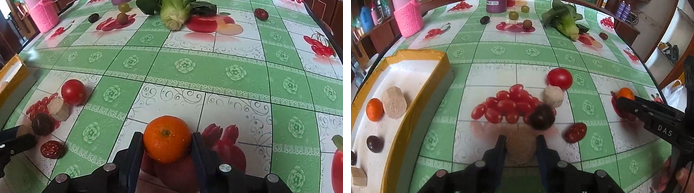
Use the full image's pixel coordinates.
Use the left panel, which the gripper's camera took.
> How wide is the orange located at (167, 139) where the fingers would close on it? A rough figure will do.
Around 3 cm, I'd say.
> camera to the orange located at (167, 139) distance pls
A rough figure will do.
It's 10 cm away.
